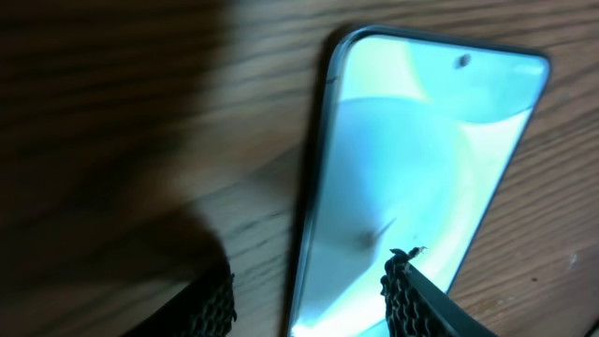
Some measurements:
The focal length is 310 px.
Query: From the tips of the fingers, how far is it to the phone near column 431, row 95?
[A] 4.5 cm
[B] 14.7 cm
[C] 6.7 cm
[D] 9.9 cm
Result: C
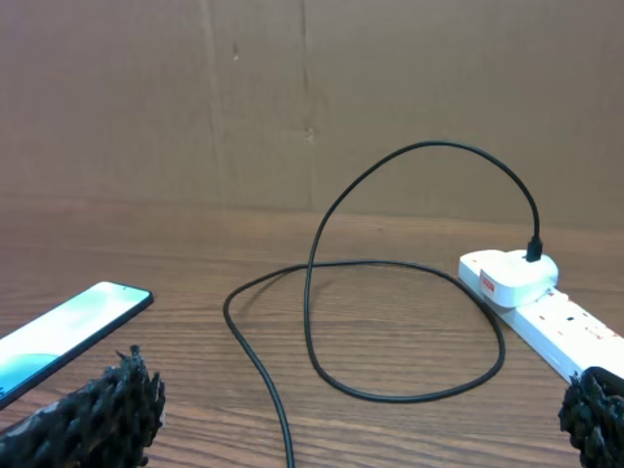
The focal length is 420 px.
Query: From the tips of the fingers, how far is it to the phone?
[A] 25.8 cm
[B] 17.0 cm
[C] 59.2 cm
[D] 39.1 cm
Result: D
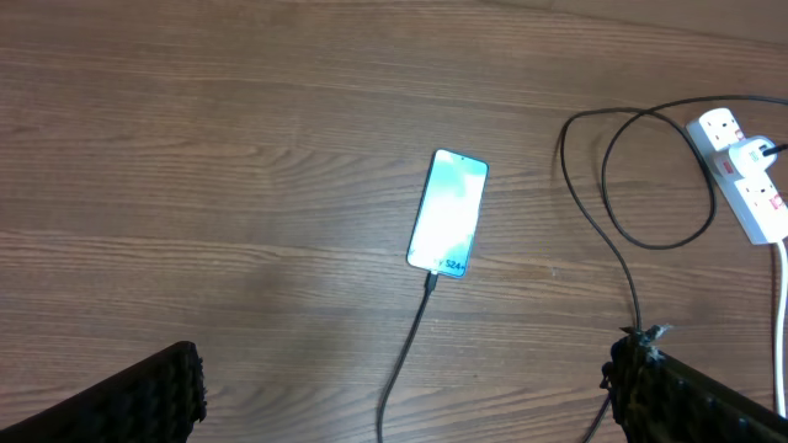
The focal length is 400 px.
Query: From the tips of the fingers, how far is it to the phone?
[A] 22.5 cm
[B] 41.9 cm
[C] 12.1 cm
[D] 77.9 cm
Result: B
